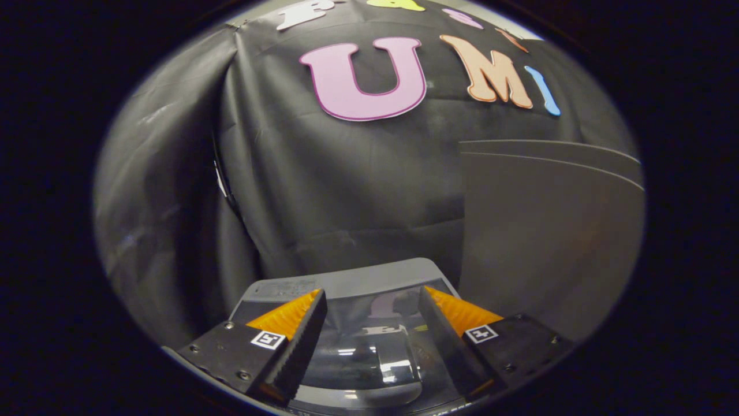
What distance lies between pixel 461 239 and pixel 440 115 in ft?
1.280

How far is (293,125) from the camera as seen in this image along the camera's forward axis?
0.372 meters

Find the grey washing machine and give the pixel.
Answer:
(370, 280)

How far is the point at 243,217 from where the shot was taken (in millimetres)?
390

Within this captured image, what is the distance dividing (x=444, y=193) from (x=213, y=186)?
57.3 centimetres

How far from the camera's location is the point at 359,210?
463 mm

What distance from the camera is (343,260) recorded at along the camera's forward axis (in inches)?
20.06

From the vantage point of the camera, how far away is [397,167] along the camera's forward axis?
1.410 feet

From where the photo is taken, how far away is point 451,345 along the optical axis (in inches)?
2.61

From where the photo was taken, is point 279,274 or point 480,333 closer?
point 480,333

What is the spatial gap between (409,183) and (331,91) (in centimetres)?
32.2

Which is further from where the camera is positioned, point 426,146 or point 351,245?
point 351,245

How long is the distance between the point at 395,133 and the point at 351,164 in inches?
5.20

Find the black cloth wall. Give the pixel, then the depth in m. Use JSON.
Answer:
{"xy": [347, 190], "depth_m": 0.445}

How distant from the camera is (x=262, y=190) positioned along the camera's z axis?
38.6 centimetres

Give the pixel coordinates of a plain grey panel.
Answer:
[548, 230]

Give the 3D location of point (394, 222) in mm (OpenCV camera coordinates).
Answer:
(48, 19, 480)

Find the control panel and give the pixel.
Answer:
[288,288]

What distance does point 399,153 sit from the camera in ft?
1.364

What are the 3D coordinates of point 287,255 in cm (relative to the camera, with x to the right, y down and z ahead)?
(-23.0, 12.1, 45.0)

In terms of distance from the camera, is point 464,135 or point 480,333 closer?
point 480,333
